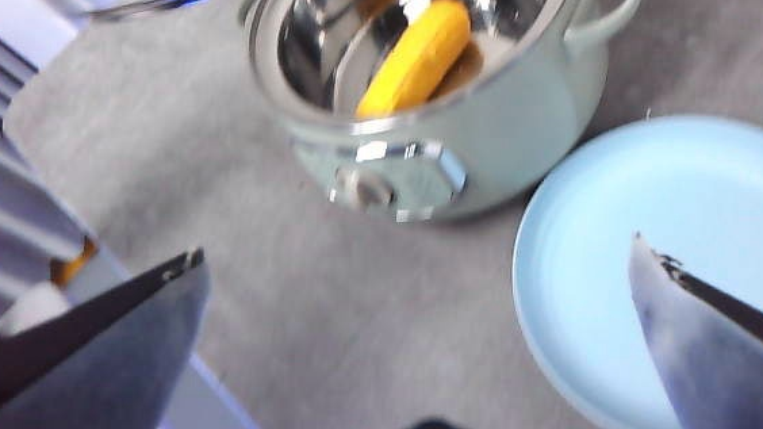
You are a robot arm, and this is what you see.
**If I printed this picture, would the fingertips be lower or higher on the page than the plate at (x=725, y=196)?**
The fingertips are lower in the picture.

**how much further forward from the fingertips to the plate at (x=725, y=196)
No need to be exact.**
About 24 centimetres.

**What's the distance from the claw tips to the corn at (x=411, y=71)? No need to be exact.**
The gap is 32 centimetres.

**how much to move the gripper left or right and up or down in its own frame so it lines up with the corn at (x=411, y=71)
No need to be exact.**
The alignment correction needed for the corn at (x=411, y=71) in the end effector's frame is 1 centimetre to the left and 4 centimetres down.

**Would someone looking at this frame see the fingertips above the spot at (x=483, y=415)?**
Yes.

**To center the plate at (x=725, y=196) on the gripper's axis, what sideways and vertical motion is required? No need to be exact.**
You'd move 19 centimetres to the right and 10 centimetres down.

